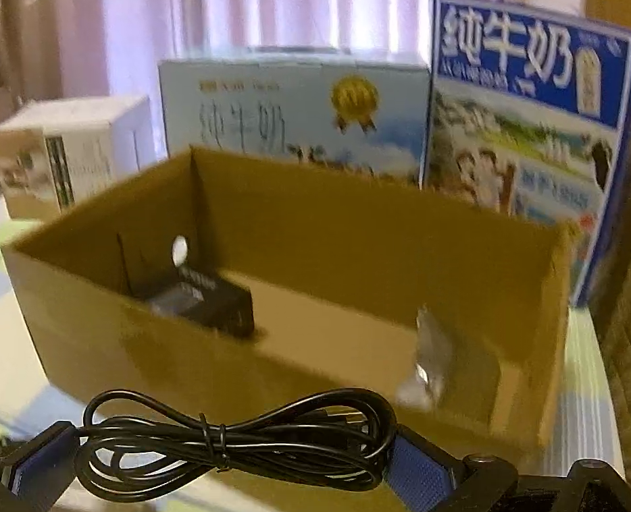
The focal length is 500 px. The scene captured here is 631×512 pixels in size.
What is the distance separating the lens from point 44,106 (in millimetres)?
625

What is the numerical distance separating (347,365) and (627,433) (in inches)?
20.07

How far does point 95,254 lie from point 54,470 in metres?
0.30

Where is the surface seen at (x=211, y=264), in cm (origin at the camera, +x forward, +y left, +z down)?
(50.9, 10.6, 0.9)

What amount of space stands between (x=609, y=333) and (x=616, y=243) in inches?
4.93

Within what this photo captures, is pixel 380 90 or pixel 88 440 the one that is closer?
pixel 88 440

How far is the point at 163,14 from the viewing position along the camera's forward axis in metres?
1.41

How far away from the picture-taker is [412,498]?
0.11 m

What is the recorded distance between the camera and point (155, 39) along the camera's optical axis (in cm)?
145.5

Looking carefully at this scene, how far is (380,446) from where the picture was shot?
0.12 metres

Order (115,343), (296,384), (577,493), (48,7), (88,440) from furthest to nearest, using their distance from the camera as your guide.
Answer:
1. (48,7)
2. (115,343)
3. (296,384)
4. (88,440)
5. (577,493)

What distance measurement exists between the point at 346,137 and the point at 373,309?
0.18 m

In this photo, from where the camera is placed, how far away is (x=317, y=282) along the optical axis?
0.46m

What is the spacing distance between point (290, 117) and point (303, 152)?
0.130ft

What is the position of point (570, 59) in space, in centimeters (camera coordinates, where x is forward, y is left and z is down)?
(39.5, -23.7, -18.1)

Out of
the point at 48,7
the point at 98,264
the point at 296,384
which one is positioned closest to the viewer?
the point at 296,384

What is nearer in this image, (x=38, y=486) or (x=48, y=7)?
(x=38, y=486)

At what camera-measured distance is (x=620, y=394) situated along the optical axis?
57.0 cm

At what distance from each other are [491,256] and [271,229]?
0.639 feet

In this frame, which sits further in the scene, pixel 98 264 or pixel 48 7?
pixel 48 7

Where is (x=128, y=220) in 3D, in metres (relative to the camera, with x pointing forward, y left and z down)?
(0.394, 0.152, -0.031)

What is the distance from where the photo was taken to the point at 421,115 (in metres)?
0.48

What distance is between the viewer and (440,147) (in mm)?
543
